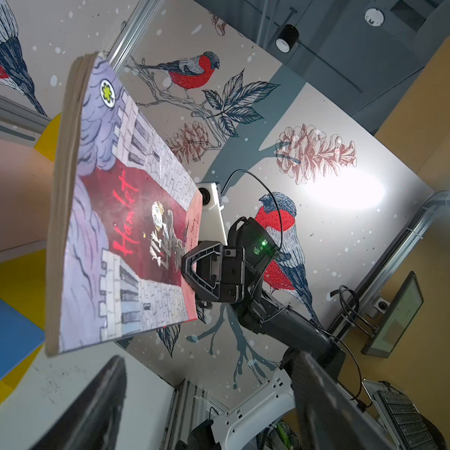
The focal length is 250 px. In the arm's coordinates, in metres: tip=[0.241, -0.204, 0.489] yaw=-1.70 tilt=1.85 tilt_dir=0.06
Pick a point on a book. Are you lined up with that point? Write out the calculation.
Book: pixel (125, 210)
Spot straight below the gripper: below the image
Offset right in the image ~ -0.067 m
Offset up in the image ~ 0.064 m
Image right, in the arm's axes = (cos(yaw), sin(yaw)) = (cos(-1.70), sin(-1.70)) = (-0.129, -0.992)
Image up, in the arm's axes = (-sin(yaw), cos(yaw)) = (0.992, -0.129)
Move = offset right * image right + offset up * image up = -0.067 * (-0.129, -0.992) + 0.064 * (0.992, -0.129) = (0.072, 0.058) m
Goal = tip + move = (0.241, -0.204) + (0.072, 0.058) = (0.313, -0.146) m
Distance to move = sqrt(0.072**2 + 0.058**2) = 0.092 m
Lined up (within 0.02 m)? 0.092 >= 0.02, so no
